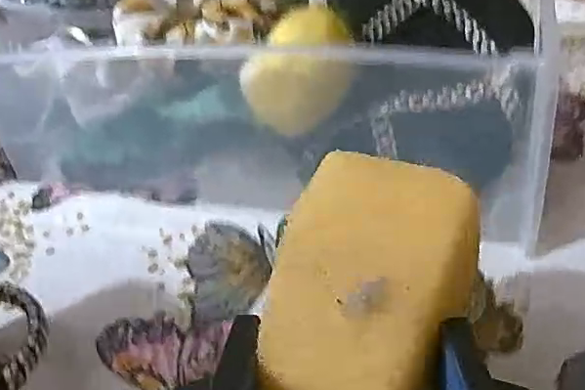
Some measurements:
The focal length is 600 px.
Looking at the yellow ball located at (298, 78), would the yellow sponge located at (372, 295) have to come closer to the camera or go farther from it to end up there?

farther

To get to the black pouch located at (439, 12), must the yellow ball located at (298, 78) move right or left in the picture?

right

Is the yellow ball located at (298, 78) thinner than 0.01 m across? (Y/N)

N.

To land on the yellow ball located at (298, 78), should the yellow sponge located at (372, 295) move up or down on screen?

up

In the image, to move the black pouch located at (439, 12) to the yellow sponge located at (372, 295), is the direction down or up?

down

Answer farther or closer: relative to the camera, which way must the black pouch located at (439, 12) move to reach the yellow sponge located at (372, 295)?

closer

